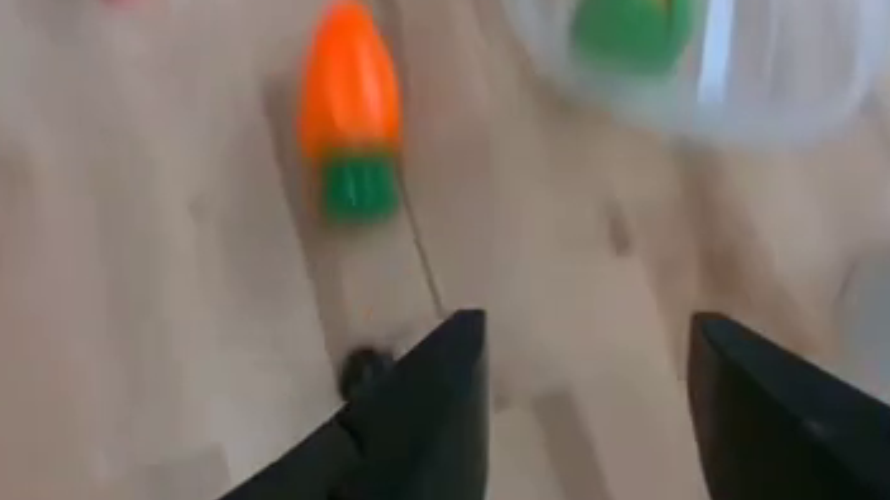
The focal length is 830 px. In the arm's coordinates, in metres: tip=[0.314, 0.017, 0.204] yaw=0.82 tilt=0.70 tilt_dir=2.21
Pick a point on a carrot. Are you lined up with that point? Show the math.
Carrot: pixel (346, 95)
Spot straight below the gripper: (471, 437)
Offset right in the image ~ -0.053 m
Offset up in the image ~ 0.120 m
Image right, in the arm's axes = (cos(yaw), sin(yaw)) = (cos(0.82), sin(0.82)) = (0.682, 0.731)
Image up, in the arm's axes = (-sin(yaw), cos(yaw)) = (-0.731, 0.682)
Move = offset right * image right + offset up * image up = -0.053 * (0.682, 0.731) + 0.120 * (-0.731, 0.682) = (-0.124, 0.043) m
Target = tip + move = (0.314, 0.017) + (-0.124, 0.043) = (0.190, 0.060) m
Distance to move = sqrt((-0.124)**2 + 0.043**2) = 0.131 m
Lined up (within 0.02 m)? 0.131 >= 0.02, so no
